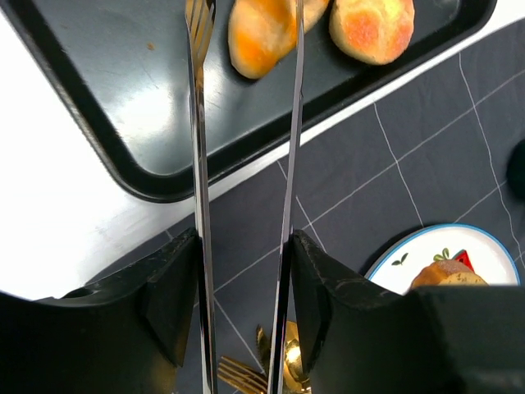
Starting your eye at the long roll in the image and moving it to the round bun, does your gaze move left or right?
right
Claim one: the long roll sits left of the round bun. Claim two: the long roll sits right of the round bun. Which claim is true, the second claim or the first claim?
the first claim
